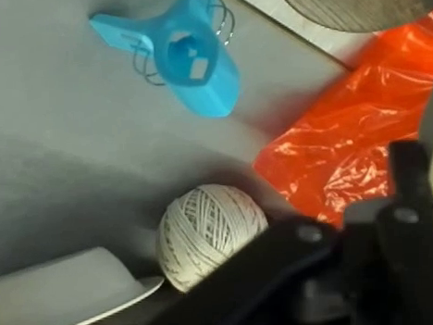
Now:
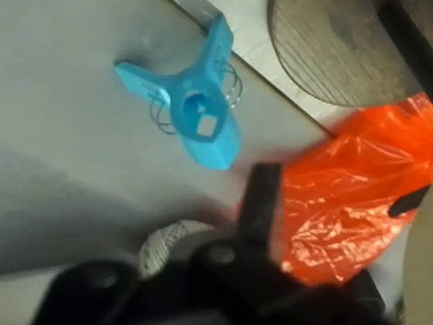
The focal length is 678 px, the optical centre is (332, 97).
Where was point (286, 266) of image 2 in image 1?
[322, 218]
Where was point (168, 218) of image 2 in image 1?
[185, 185]
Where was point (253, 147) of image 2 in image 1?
[261, 92]
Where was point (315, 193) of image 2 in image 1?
[342, 136]
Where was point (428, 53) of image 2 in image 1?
out of view
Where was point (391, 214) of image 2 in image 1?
hidden
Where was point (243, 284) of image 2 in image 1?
on the gripper
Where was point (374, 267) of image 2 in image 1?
hidden
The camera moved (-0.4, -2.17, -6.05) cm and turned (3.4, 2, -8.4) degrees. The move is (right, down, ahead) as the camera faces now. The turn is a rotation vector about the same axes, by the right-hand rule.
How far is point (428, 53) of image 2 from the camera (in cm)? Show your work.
Match in image 1: out of view, so can't triangulate
Depth ≈ 43.8 cm
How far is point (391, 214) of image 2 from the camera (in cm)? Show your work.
Match in image 1: hidden, so can't triangulate
Depth ≈ 60.6 cm
